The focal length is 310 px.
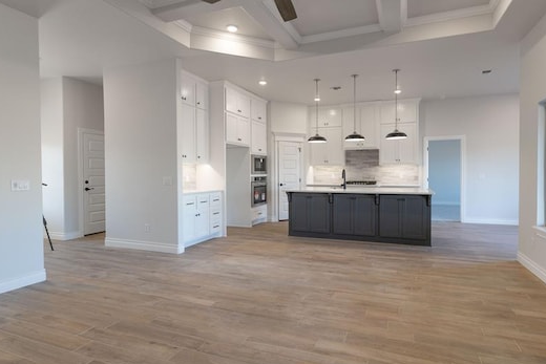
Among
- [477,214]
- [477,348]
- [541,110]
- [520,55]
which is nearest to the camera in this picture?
[477,348]

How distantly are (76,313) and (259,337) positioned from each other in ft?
5.66

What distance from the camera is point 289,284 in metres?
3.38

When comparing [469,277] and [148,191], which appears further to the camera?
[148,191]

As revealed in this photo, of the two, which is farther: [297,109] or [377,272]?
[297,109]

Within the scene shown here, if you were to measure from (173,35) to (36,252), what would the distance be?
314 cm

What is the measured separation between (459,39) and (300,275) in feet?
12.3

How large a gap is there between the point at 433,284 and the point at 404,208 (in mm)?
1930

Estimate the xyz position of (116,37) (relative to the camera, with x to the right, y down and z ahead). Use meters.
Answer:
(-2.04, -1.91, 4.12)

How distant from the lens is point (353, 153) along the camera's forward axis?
8077 millimetres

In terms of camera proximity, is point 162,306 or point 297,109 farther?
point 297,109

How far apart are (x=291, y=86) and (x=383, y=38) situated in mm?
2514

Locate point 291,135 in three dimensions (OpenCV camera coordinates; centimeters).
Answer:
(50, -122, 797)

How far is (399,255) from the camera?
4.37m

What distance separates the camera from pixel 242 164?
23.3 feet

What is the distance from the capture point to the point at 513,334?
87.2 inches

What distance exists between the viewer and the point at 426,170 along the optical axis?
287 inches

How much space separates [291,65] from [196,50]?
1510 millimetres

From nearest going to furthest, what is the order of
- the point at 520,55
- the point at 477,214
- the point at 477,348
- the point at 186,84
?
the point at 477,348 < the point at 520,55 < the point at 186,84 < the point at 477,214

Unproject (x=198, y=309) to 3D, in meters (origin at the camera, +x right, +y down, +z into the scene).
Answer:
(-0.66, 1.15, 2.86)

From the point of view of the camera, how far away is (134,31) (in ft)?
13.0

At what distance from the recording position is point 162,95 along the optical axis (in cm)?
493

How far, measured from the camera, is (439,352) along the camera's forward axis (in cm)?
203
